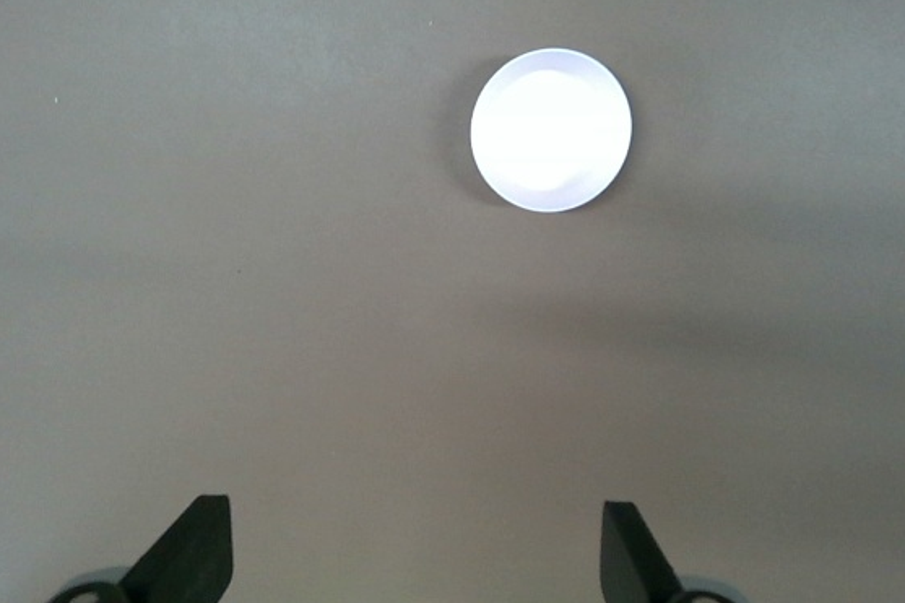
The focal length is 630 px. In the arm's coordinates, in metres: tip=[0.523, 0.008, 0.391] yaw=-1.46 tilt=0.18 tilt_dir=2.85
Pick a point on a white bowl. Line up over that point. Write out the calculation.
White bowl: at (551, 129)
Where the gripper would land: (475, 258)
Gap right in the picture ~ 0.062 m
Gap up in the picture ~ 0.107 m
Picture right, in the arm's axes = (cos(yaw), sin(yaw)) = (cos(-1.46), sin(-1.46)) = (0.111, -0.994)
Picture up, in the arm's axes = (-sin(yaw), cos(yaw)) = (0.994, 0.111)
Move = gap right * picture right + gap up * picture up = 0.062 * (0.111, -0.994) + 0.107 * (0.994, 0.111) = (0.113, -0.050) m
Target = tip + move = (0.523, 0.008) + (0.113, -0.050) = (0.636, -0.042) m
Distance to move = sqrt(0.113**2 + (-0.050)**2) = 0.124 m
Lined up before moving (within 0.02 m)? 0.124 >= 0.02, so no
